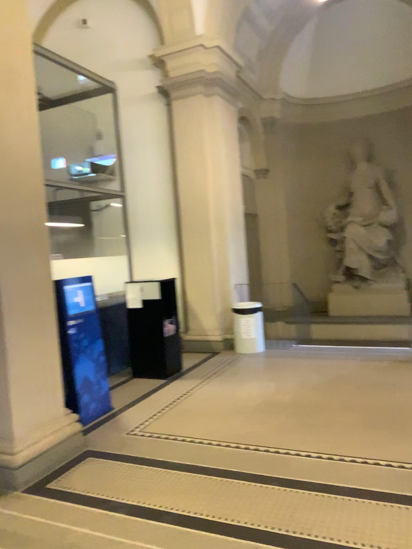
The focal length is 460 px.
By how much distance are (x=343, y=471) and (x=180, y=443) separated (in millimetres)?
1283

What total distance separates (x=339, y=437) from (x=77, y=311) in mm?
2555

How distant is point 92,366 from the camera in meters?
4.49

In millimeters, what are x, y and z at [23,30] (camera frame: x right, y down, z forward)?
(-1388, -1826, 3506)

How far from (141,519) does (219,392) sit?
2.30m

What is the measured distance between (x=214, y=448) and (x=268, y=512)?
0.95 metres

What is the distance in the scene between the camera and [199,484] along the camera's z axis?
3.03 meters

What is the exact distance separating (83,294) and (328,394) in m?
2.63

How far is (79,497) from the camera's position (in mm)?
2973

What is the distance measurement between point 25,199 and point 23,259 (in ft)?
1.53

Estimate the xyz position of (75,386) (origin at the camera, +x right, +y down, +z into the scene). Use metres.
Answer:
(-1.25, 1.13, 4.40)

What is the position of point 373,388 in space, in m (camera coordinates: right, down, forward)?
(1.74, 1.24, 4.74)

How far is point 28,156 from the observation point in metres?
3.51

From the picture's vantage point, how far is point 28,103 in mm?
3484

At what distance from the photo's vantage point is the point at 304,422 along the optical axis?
396cm

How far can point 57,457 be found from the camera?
11.7 feet

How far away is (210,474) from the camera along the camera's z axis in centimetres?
317

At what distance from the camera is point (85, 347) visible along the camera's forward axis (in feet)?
14.6
